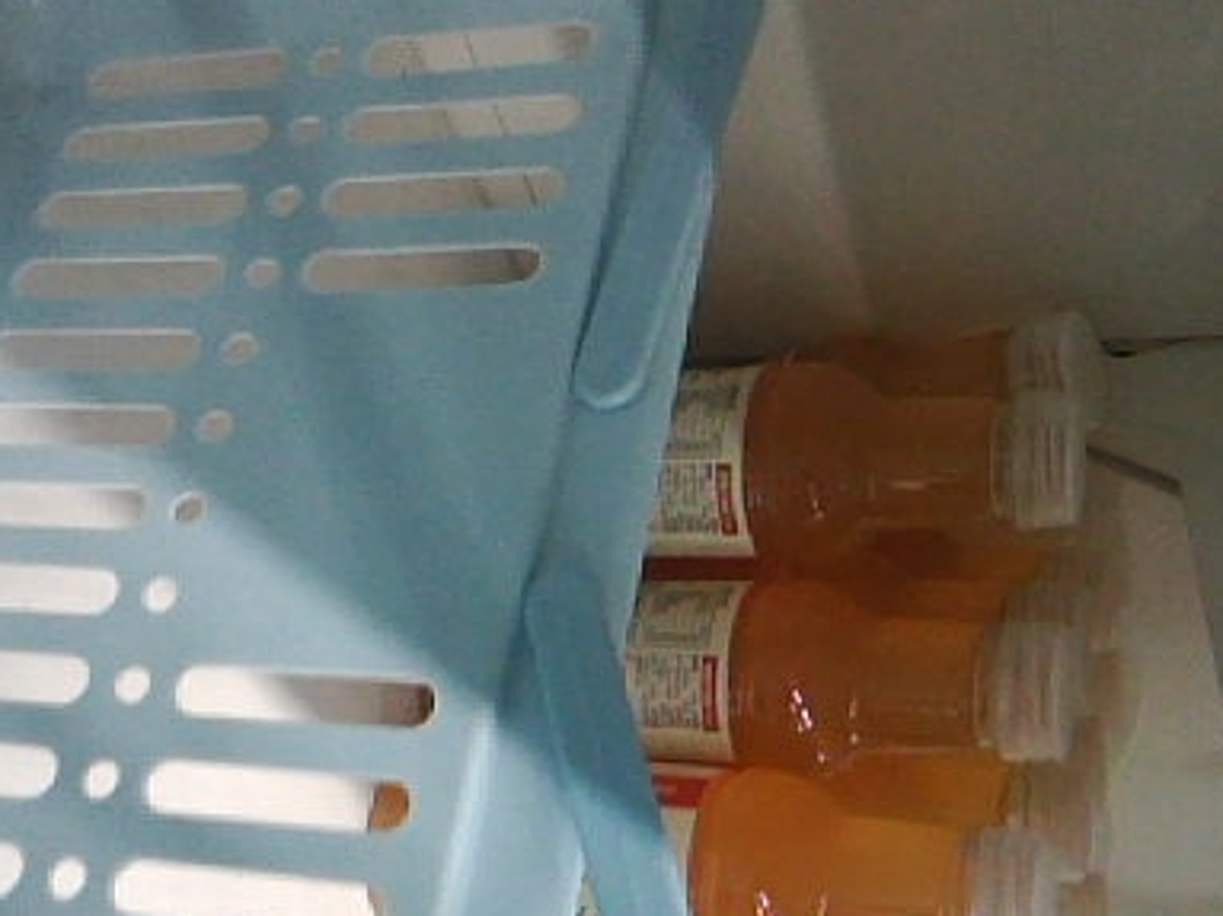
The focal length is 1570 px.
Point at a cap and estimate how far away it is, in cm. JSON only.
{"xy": [1039, 480], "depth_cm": 49.2}
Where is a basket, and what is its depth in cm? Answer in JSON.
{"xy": [110, 429], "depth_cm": 29.6}
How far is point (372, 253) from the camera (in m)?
0.295
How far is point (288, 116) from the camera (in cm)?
31.8
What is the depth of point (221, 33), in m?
0.331
